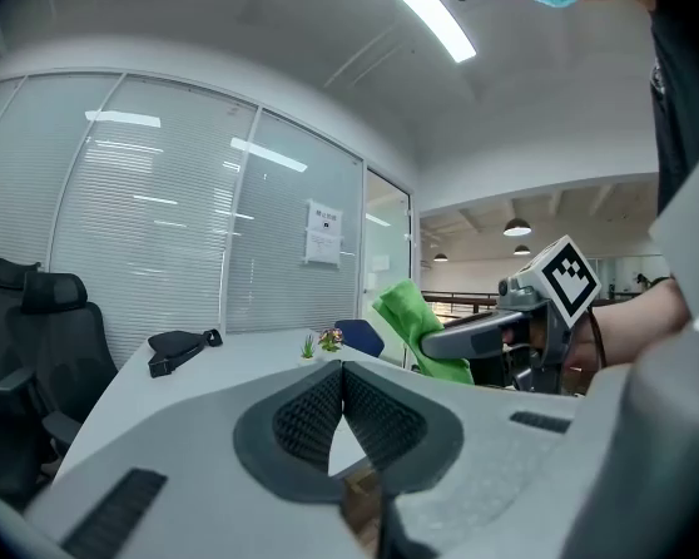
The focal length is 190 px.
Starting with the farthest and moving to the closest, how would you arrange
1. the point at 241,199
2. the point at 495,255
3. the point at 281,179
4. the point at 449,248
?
the point at 449,248
the point at 495,255
the point at 281,179
the point at 241,199

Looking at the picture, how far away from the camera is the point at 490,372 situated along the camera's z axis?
17.7 cm

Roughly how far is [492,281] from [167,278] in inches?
190.77

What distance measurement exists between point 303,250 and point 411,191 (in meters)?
1.803

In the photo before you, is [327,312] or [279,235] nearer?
[279,235]

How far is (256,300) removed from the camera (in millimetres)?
1094

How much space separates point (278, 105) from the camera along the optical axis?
3.581ft

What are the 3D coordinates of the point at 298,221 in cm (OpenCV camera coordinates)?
(-35.9, -41.5, 127.3)

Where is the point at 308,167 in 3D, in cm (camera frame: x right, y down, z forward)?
(-30.8, -87.3, 130.5)

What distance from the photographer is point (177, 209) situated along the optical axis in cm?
75.6

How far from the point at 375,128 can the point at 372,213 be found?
109.1 centimetres

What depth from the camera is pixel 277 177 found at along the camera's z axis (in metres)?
1.145

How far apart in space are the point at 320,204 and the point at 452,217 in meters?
3.856

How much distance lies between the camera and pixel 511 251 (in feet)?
10.910

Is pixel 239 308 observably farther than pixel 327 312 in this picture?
No

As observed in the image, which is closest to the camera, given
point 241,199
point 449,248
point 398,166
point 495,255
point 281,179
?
point 241,199

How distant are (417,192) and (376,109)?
4.047 feet

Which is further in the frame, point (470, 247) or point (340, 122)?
point (470, 247)

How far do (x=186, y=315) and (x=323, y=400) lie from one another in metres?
1.143

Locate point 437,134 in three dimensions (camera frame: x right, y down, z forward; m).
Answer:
(1.327, -2.089, 2.212)

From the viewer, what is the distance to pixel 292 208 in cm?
123.5

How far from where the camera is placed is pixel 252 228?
3.480 feet

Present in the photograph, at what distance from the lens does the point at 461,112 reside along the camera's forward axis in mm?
1926
